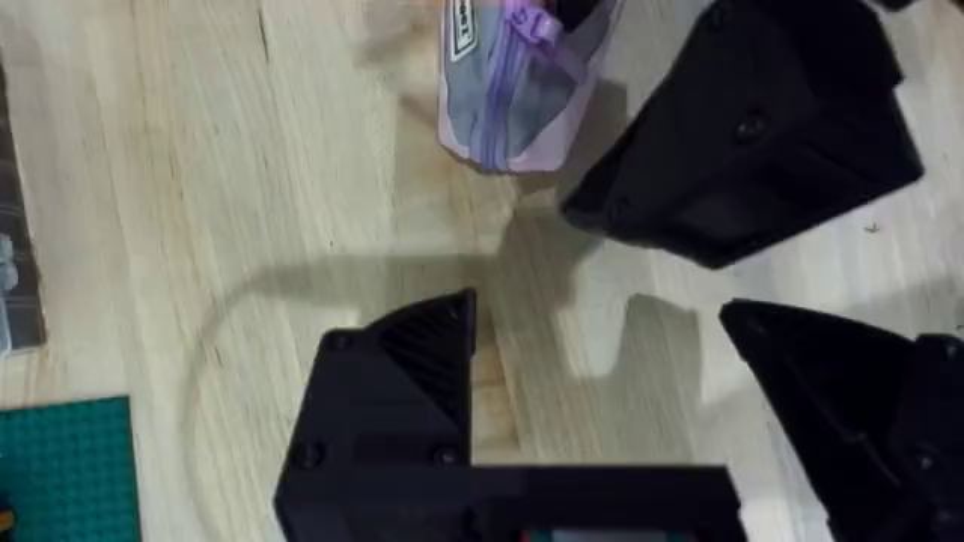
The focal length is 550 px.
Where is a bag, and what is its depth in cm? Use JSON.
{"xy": [523, 47], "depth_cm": 22.7}
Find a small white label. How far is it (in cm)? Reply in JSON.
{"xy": [463, 38], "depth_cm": 25.8}
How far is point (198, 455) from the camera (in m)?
0.287
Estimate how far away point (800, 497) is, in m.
0.300
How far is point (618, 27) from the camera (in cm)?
31.3
